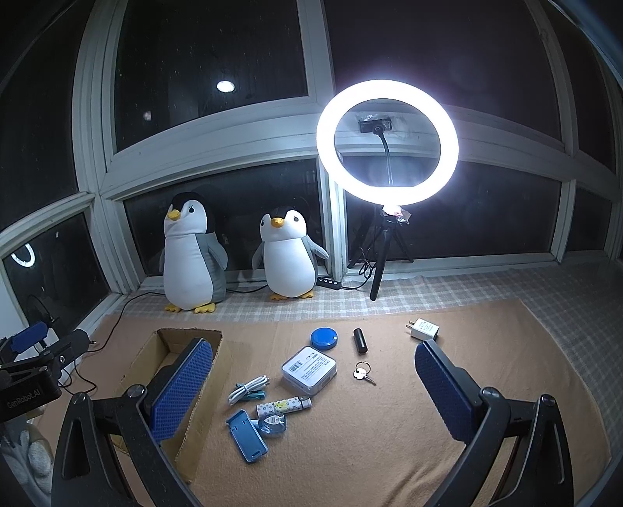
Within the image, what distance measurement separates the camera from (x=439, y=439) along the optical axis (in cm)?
23.4

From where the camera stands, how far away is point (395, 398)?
31.2 centimetres

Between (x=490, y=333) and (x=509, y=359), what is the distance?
0.078 metres

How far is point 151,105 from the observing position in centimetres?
43.2

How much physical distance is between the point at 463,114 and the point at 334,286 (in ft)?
1.873

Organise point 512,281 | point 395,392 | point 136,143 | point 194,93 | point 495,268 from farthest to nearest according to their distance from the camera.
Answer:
1. point 495,268
2. point 512,281
3. point 136,143
4. point 194,93
5. point 395,392

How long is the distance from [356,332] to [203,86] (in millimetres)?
673

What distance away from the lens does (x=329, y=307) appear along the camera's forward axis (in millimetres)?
538

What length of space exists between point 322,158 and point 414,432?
1.582 feet

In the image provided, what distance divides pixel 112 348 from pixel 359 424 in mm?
594

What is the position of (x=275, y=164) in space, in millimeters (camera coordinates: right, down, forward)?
(-92, -259, 547)

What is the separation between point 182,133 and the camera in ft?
1.494

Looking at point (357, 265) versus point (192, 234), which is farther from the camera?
point (357, 265)

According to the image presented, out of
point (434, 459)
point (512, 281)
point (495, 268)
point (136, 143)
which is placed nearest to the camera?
point (434, 459)

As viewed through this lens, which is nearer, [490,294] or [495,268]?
[490,294]

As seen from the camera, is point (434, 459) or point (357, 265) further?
point (357, 265)

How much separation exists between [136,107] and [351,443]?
2.988ft

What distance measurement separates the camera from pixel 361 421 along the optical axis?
0.286 meters

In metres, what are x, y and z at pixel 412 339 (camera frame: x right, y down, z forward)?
(0.189, 0.131, 0.416)

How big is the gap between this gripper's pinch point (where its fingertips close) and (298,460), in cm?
23.8

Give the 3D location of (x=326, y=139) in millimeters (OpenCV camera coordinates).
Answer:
(25, -235, 389)

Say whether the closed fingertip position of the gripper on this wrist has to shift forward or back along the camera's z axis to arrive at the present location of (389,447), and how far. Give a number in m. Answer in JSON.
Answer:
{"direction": "forward", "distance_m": 0.113}

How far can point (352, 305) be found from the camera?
53.6 centimetres

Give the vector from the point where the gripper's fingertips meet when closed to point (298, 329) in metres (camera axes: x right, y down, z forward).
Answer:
(-0.030, 0.084, 0.349)

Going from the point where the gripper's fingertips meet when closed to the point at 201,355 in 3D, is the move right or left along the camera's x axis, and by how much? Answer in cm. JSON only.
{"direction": "left", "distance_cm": 5.0}

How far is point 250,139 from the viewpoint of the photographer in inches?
18.29

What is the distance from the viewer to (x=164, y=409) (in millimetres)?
61
